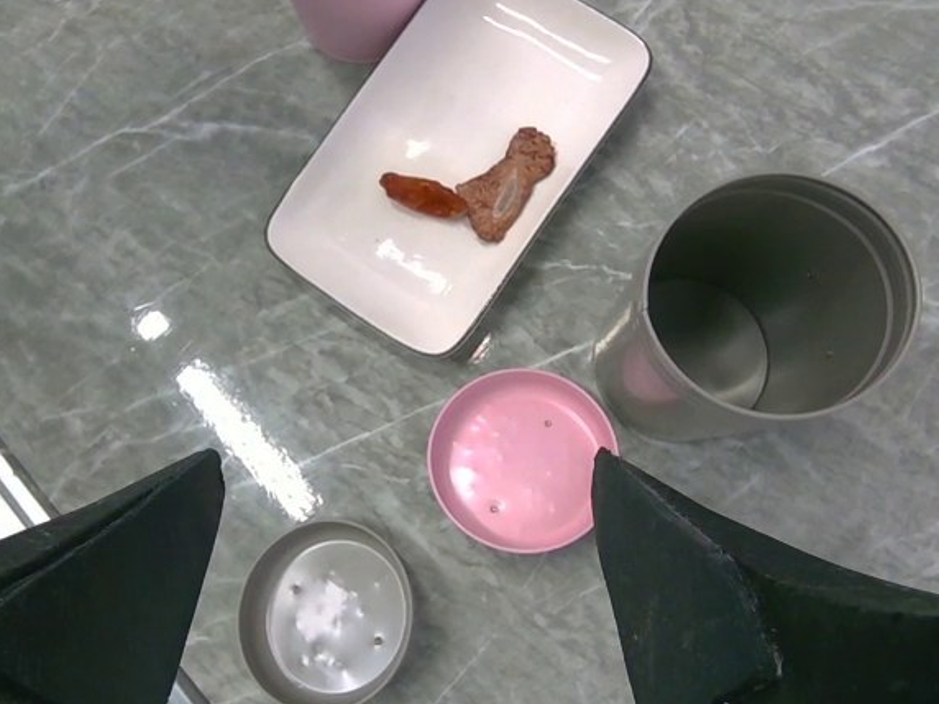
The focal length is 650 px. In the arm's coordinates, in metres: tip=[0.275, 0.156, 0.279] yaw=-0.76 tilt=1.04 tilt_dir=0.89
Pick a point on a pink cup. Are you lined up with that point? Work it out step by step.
Pink cup: pixel (350, 28)
Where the gripper would land if it went straight down: (477, 480)
Gap right in the image ≈ -0.080 m
Gap up in the image ≈ 0.299 m
Image right, in the arm's axes = (cos(yaw), sin(yaw)) = (cos(-0.76), sin(-0.76)) = (0.725, -0.689)
Image up, in the arm's axes = (-sin(yaw), cos(yaw)) = (0.689, 0.725)
Move = gap right × image right + gap up × image up = -0.080 × (0.725, -0.689) + 0.299 × (0.689, 0.725) = (0.148, 0.272) m
Goal = tip + move = (0.275, 0.156) + (0.148, 0.272) = (0.423, 0.428) m
Distance to move = √(0.148² + 0.272²) = 0.310 m
Lined up (within 0.02 m)? 0.310 ≥ 0.02, so no
